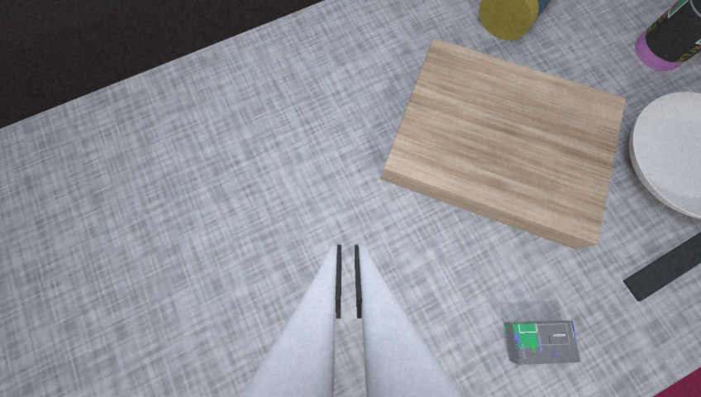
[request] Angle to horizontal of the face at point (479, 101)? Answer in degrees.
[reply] 0
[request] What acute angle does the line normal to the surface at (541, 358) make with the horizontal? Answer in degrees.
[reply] 88
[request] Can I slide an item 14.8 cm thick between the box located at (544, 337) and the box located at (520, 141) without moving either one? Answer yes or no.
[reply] no
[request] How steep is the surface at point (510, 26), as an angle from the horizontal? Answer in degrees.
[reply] 90
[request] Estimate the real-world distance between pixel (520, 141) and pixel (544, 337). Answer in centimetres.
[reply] 17.4
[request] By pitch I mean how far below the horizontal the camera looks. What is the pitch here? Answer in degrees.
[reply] 74
